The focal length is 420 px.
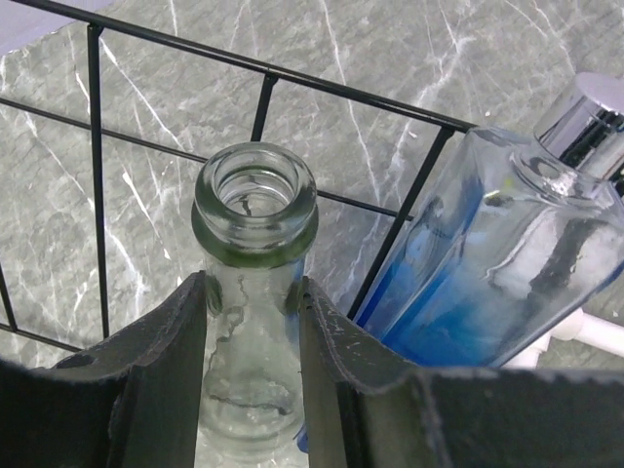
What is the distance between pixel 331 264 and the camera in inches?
15.39

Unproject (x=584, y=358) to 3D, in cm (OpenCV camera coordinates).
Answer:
(24.9, 11.4, 40.6)

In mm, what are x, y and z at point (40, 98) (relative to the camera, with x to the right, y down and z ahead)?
(-260, -129, 379)

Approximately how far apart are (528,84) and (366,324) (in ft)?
1.069

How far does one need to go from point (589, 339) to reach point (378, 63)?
0.313 m

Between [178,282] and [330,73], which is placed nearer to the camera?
[178,282]

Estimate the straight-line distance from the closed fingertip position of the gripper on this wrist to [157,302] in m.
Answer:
0.257

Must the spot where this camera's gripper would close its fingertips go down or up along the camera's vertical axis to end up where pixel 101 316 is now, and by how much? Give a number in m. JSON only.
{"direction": "down", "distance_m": 0.056}

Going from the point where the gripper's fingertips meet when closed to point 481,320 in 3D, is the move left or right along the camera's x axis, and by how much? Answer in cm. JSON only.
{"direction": "right", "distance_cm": 9.2}

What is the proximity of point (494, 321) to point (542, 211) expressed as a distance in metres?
0.054

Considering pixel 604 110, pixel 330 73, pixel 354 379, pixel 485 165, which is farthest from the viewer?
pixel 330 73

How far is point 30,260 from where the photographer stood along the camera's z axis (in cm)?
36.2

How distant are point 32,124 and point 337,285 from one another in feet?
1.068

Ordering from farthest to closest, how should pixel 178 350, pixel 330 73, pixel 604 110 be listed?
pixel 330 73, pixel 604 110, pixel 178 350

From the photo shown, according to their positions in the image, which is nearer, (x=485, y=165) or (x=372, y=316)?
(x=485, y=165)

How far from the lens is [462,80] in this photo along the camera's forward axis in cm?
42.5

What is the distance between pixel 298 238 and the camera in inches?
4.90

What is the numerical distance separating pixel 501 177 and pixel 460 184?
0.062ft

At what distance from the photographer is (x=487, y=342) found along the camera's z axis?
0.641 feet

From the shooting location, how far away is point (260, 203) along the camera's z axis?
13.4 cm

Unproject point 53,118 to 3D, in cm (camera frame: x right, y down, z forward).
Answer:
(-23.8, -10.6, 36.6)

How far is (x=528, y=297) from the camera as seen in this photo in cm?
17.4

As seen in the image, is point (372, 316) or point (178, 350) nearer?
point (178, 350)

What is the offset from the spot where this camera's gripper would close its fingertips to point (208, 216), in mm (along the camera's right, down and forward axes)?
(-10, -23, -30)

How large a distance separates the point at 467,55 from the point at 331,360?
42.8 cm

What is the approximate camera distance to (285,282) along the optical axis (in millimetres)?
132

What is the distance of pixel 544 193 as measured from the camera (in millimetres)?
155
